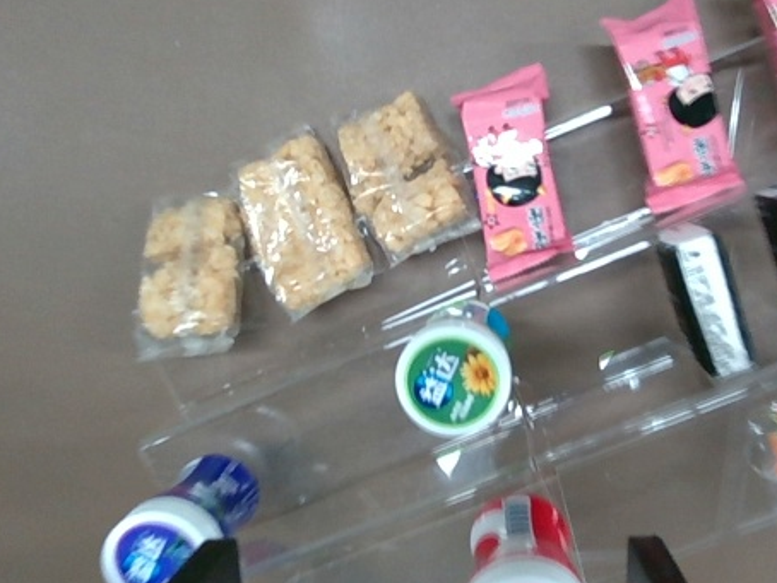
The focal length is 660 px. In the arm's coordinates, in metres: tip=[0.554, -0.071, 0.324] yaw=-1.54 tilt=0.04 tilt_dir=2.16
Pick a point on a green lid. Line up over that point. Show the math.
Green lid: at (454, 380)
Spot straight below the gripper: (474, 379)
Offset right in the picture ~ -0.009 m
Offset up in the picture ~ -0.001 m
Picture right, in the arm's axes = (cos(yaw), sin(yaw)) = (cos(-1.54), sin(-1.54)) = (0.031, -1.000)
Picture up, in the arm's axes = (-sin(yaw), cos(yaw)) = (1.000, 0.031)
Move = offset right * picture right + offset up * picture up = -0.009 * (0.031, -1.000) + (-0.001) * (1.000, 0.031) = (-0.001, 0.009) m
New position = tip + move = (0.554, -0.071) + (-0.001, 0.009) = (0.553, -0.062) m
Length of the move = sqrt((-0.001)**2 + 0.009**2) = 0.009 m
Already lined up (within 0.02 m)? 0.009 < 0.02, so yes
